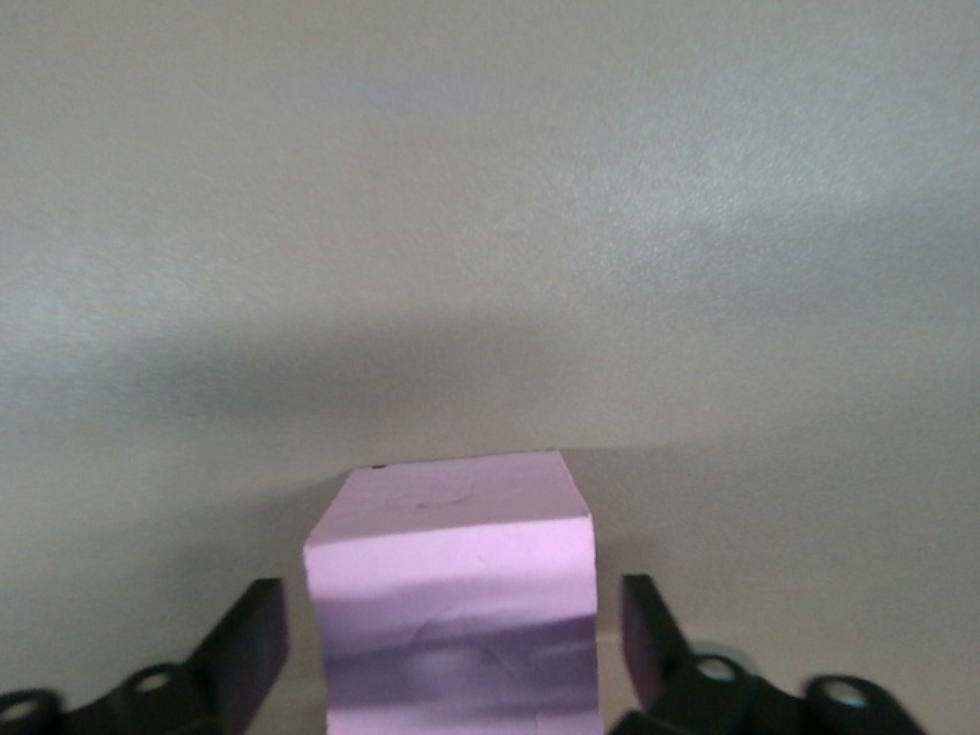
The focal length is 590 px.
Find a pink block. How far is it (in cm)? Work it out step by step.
Location: (450, 570)
Edge pixels: (315, 605), (595, 592)
Apparent size = √((595 - 315)² + (605 - 592)²) = 280 px
Actual size ≈ 5.9 cm
Distance from the camera = focal length · actual size / apparent size = 590 · 5.9 / 280 = 12.4 cm
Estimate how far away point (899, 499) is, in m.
0.186
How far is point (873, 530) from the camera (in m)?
0.188
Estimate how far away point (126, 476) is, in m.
0.181
